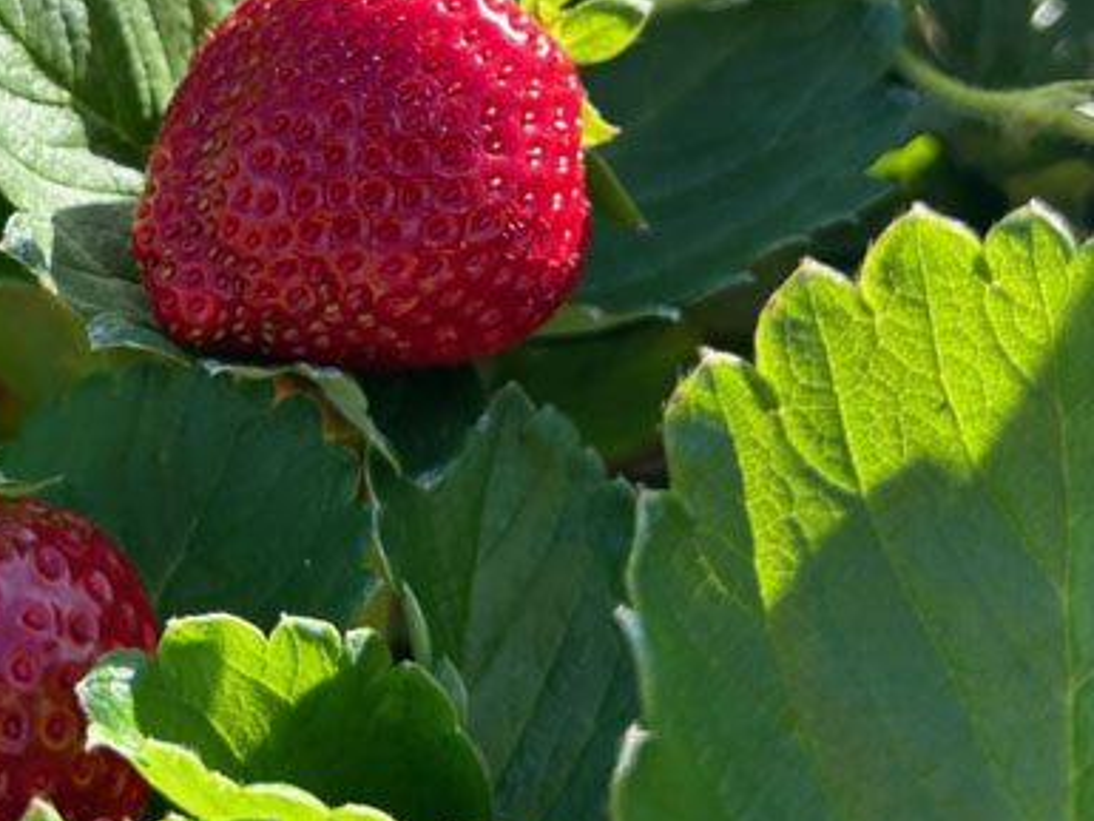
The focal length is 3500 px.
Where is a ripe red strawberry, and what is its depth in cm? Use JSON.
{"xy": [365, 171], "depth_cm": 29.0}
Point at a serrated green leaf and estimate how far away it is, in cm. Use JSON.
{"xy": [527, 609], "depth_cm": 28.1}
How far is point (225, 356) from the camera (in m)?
0.30
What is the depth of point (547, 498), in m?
0.28
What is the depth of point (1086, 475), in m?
0.25
